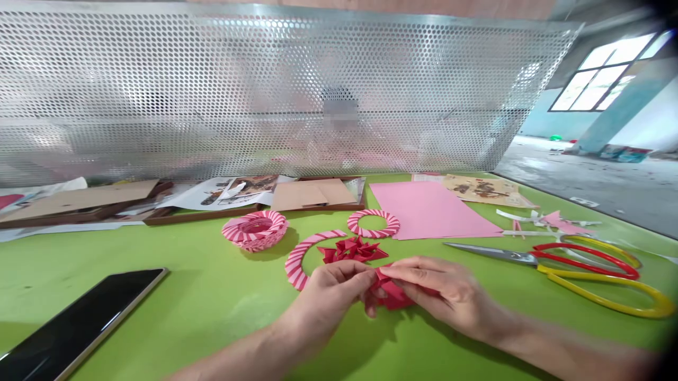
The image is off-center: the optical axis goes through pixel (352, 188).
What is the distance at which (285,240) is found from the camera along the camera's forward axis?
316 millimetres

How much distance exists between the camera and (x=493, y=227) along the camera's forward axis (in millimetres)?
333

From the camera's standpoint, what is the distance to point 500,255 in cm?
26.5

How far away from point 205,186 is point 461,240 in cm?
70.6

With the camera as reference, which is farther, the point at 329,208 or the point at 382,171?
the point at 382,171

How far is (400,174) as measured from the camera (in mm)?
627

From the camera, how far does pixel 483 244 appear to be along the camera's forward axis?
299 mm

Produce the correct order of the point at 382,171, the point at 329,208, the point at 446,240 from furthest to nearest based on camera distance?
the point at 382,171 → the point at 329,208 → the point at 446,240

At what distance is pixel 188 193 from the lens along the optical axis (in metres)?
0.48

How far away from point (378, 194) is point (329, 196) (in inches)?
5.67

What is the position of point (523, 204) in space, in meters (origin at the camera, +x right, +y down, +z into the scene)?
(0.417, 0.051, 0.409)

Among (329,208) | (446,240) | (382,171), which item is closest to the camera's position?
(446,240)

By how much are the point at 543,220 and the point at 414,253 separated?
1.054ft

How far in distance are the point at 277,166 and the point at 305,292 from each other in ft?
2.11

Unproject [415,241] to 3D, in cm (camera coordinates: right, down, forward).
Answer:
(11.7, 13.1, 30.9)

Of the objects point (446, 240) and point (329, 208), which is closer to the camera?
point (446, 240)

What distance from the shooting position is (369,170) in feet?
2.10

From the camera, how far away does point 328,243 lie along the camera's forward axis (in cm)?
30.1

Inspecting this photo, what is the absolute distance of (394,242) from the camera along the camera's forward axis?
30.9 centimetres

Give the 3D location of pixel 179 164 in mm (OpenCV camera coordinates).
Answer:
(-757, -145, 735)

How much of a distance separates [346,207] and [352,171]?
280mm

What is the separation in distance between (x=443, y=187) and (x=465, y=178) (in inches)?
5.24
